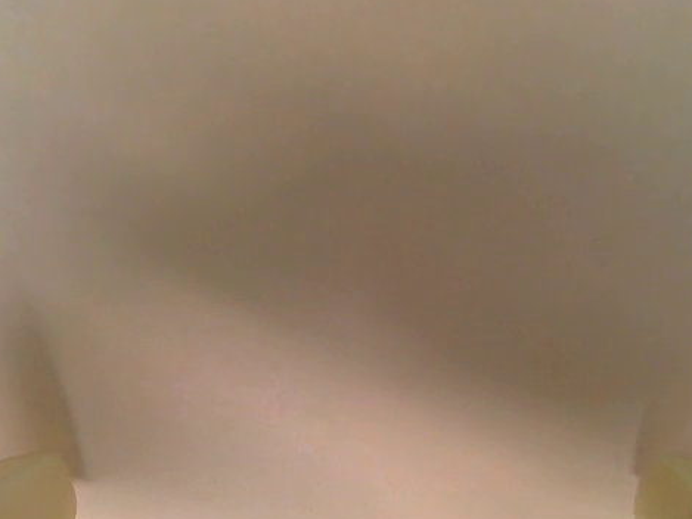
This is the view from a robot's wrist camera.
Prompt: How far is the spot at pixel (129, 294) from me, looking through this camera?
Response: About 86mm.

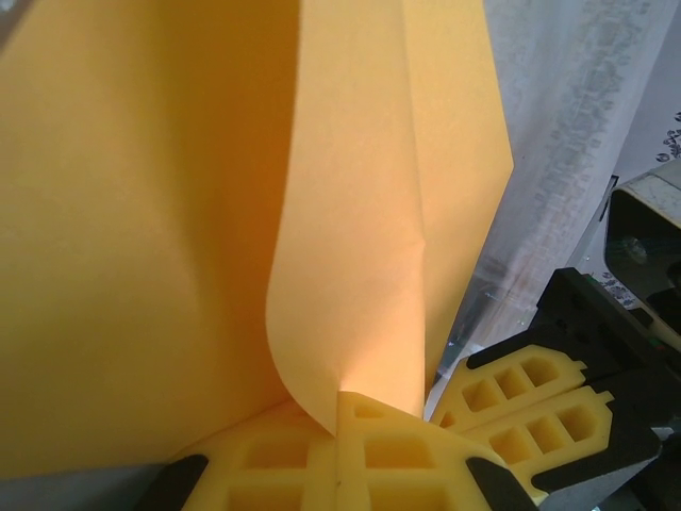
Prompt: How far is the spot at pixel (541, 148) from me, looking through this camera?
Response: About 180mm.

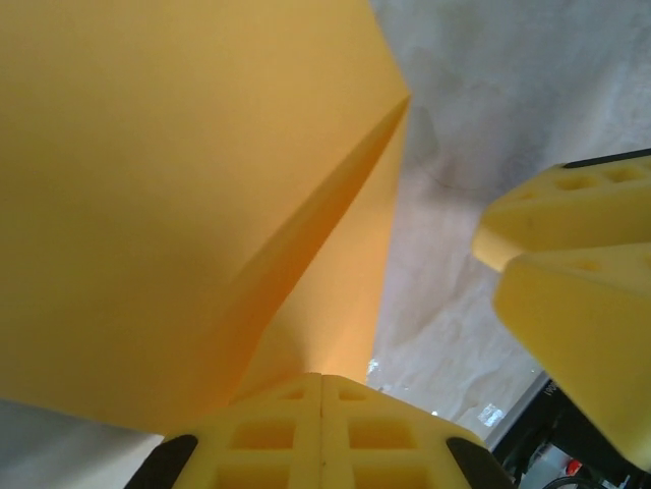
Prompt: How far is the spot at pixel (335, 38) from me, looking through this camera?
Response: About 81mm.

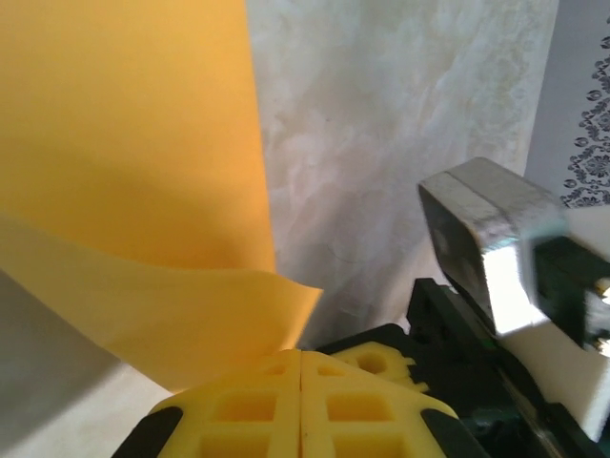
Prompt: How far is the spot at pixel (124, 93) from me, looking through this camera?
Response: About 76mm.

